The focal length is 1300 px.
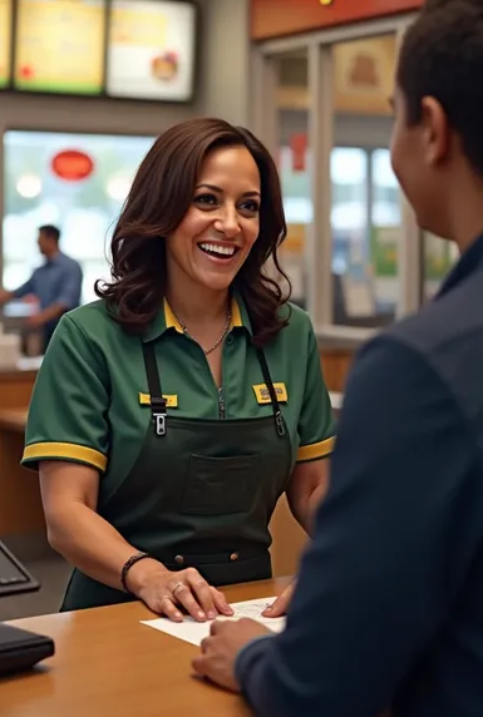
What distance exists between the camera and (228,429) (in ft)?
7.52

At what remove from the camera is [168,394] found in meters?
2.29

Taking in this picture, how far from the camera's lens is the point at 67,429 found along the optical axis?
2.22 meters

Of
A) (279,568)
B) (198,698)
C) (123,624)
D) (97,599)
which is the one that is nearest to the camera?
(198,698)

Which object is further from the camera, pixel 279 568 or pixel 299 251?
pixel 299 251

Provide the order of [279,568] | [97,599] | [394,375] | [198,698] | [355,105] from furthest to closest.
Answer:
[355,105] > [279,568] > [97,599] > [198,698] > [394,375]

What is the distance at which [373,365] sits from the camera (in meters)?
1.19

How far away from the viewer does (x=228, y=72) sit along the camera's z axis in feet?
27.5

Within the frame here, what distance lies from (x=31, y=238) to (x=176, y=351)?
6.27 m

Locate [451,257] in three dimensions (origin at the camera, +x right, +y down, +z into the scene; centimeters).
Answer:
(109, -53, 675)

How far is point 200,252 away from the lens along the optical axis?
2.38 m

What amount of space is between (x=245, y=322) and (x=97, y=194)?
21.0 ft

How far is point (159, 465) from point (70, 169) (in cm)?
653

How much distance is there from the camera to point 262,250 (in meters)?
2.55

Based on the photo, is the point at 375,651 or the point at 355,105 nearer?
the point at 375,651

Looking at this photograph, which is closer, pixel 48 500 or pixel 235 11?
pixel 48 500

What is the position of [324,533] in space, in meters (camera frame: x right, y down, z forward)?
(0.08, 0.16, 1.21)

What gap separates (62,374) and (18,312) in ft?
20.4

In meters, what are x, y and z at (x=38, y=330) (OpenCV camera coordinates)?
(-1.28, -0.18, 8.16)

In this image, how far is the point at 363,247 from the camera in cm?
761

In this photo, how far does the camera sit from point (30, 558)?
5.98 m

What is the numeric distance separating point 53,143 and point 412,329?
7.51 m

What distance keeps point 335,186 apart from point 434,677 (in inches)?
263
